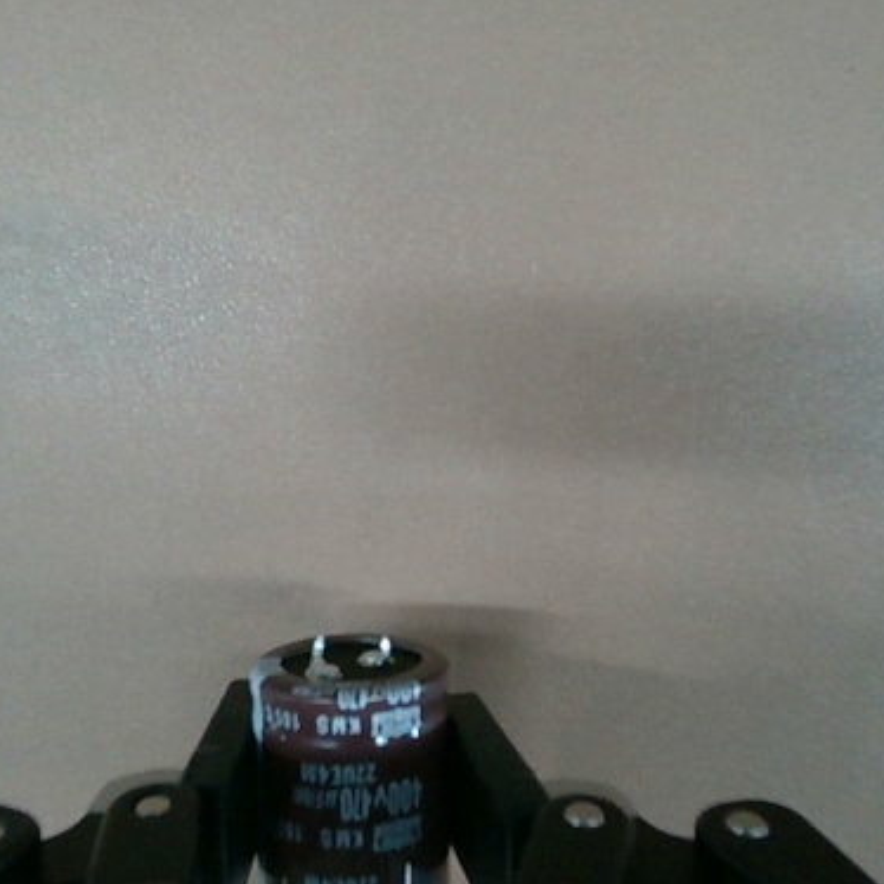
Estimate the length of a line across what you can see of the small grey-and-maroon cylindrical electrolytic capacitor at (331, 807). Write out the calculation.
Real span ≈ 2.7 cm
Edge pixels: (263, 807), (445, 807)
Apparent span = 445 − 263 = 182 px
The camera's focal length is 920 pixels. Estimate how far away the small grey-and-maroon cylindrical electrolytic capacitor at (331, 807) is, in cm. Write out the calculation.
Depth = focal length × real span / apparent span = 920 × 2.7 / 182 = 13.6 cm
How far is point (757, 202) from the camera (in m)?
0.17
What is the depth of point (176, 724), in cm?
18.3
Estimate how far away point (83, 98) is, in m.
0.17
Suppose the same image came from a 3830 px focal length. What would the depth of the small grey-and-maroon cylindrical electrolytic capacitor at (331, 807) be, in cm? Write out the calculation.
Depth = focal length × real span / apparent span = 3830 × 2.7 / 182 = 56.8 cm
